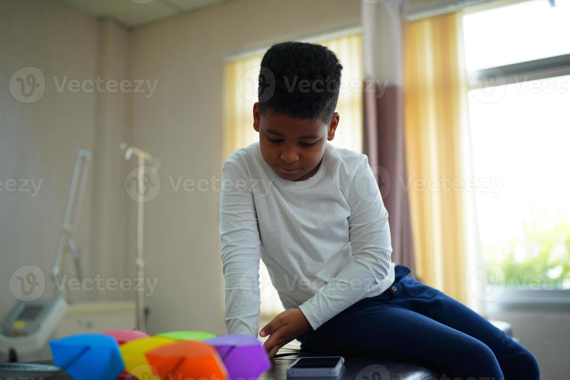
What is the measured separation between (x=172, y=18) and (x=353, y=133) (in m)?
1.82

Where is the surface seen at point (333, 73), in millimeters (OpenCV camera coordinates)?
(109, -262, 1151)

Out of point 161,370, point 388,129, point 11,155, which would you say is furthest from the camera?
point 11,155

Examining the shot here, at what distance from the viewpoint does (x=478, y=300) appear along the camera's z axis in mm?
2602

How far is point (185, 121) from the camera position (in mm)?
3777

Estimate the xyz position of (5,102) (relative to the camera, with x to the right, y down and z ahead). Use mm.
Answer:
(-1772, -554, 3258)

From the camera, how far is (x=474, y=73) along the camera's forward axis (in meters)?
2.89

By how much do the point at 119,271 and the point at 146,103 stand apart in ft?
4.25

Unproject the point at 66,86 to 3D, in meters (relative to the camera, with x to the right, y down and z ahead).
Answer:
(-1.55, -0.73, 3.63)

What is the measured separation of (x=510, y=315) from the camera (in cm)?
262

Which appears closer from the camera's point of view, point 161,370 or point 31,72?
point 161,370

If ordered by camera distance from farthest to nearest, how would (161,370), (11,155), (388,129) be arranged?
(11,155) → (388,129) → (161,370)

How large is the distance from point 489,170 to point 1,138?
2.95m

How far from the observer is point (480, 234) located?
2724mm

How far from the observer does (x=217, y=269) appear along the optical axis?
3506 mm

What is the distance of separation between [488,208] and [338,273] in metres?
1.96

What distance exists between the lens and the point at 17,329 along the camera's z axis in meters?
2.59

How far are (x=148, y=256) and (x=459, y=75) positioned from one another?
2483 millimetres

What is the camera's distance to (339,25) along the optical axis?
3.24m

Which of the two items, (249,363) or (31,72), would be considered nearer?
(249,363)

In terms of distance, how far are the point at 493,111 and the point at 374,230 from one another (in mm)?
2048

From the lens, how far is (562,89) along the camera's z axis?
2728mm

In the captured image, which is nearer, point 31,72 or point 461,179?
point 461,179
